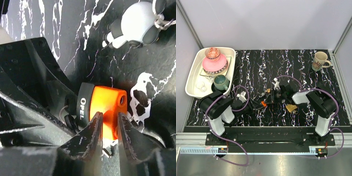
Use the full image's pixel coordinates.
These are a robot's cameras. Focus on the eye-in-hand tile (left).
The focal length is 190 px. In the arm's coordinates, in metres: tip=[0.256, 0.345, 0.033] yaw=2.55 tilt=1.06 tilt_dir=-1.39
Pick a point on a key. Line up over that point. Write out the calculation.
Key: at (103, 105)
Spot straight below the gripper: (110, 114)
Error right in the picture ≈ -0.004 m
Error up in the picture ≈ 0.008 m
Picture right, in the arm's axes = (cos(yaw), sin(yaw)) = (cos(2.55), sin(2.55)) = (-0.830, 0.558)
Picture up, in the arm's axes = (-sin(yaw), cos(yaw)) = (-0.558, -0.830)
Move = error right × picture right + error up × picture up = -0.004 × (-0.830, 0.558) + 0.008 × (-0.558, -0.830) = (-0.001, -0.009) m
New position = tip + move = (0.256, 0.345) + (-0.001, -0.009) = (0.255, 0.336) m
Distance to move = √((-0.001)² + (-0.009)²) = 0.009 m
Already lined up (within 0.02 m)? 0.009 < 0.02, so yes
